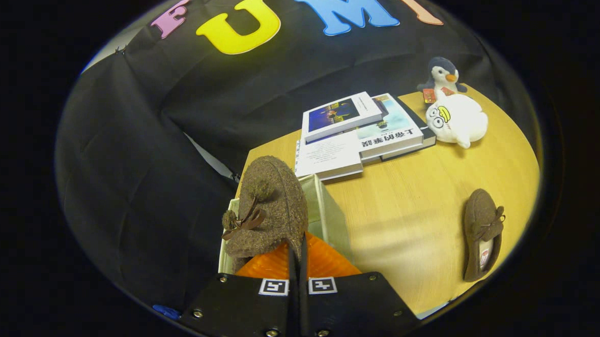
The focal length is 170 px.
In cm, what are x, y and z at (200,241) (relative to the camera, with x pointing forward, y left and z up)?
(62.7, 48.0, -40.5)

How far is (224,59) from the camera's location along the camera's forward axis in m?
0.50

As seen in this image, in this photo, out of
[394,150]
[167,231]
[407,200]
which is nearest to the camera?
[407,200]

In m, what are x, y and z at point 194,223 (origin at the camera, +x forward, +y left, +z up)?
(0.650, 0.512, -0.307)

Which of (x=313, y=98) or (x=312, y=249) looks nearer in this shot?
(x=312, y=249)

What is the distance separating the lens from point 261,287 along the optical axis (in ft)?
0.20

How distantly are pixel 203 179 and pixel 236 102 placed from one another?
499 mm

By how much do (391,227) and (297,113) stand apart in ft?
2.09

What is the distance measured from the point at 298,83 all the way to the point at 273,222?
2.178 feet

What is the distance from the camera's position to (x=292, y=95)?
0.65 metres

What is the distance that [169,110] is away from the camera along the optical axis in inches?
26.27

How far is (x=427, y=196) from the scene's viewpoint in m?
0.28

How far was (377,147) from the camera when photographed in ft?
1.15

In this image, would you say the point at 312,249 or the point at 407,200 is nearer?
the point at 312,249

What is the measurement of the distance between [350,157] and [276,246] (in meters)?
0.31

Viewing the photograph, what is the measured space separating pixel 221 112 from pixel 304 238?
80.9 centimetres

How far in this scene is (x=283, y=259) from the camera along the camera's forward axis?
9.5 cm

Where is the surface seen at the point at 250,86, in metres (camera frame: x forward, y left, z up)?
(0.620, 0.215, 0.407)

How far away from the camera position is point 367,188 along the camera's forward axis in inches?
14.95

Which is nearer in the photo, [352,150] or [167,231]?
[352,150]

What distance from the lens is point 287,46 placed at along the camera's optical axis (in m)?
0.47

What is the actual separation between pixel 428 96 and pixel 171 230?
3.677ft

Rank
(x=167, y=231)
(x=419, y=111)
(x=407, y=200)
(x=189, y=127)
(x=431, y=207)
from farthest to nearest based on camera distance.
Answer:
1. (x=189, y=127)
2. (x=167, y=231)
3. (x=419, y=111)
4. (x=407, y=200)
5. (x=431, y=207)
